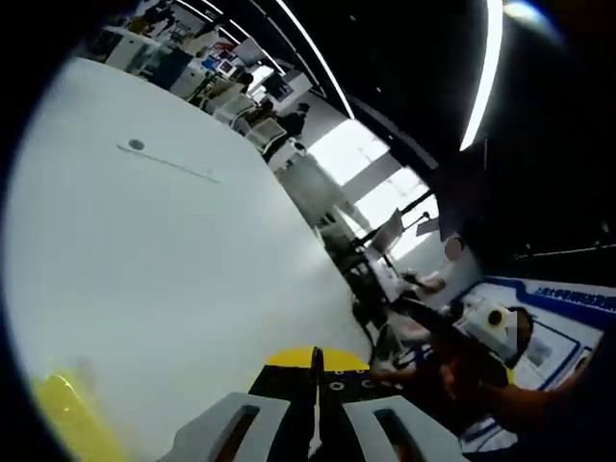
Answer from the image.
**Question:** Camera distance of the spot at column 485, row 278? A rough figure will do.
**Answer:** About 307 cm from the camera.

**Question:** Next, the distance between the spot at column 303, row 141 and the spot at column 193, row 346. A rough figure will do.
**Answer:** It's about 597 cm.

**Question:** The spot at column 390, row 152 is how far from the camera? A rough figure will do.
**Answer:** Somewhere near 443 cm.

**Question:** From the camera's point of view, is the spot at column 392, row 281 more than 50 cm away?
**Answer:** yes

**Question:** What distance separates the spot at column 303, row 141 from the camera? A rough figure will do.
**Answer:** The spot at column 303, row 141 sits about 518 cm away.

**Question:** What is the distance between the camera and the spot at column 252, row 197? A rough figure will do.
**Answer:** I'd estimate 56 cm.

